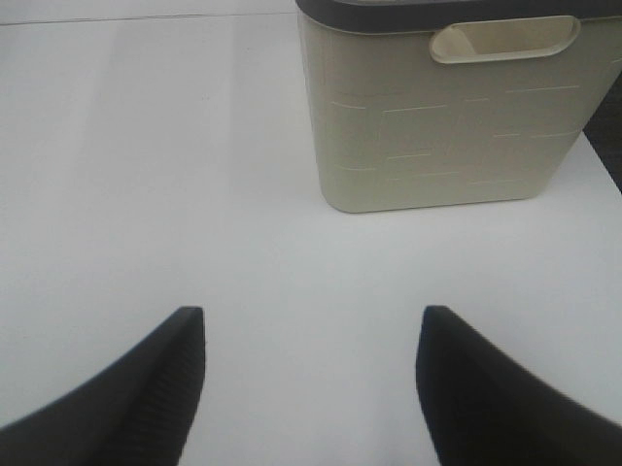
If the gripper moves 0.1m in the direction it points, is it still short of the beige bin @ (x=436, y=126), or not? True or false?
=> true
Measure the sideways offset of the beige bin from the jaws. (Unit: m)
=> right: 0.102m
From the wrist camera's point of view, how high or low is the beige bin relative to the gripper's aim (m)?
=> up: 0.003m
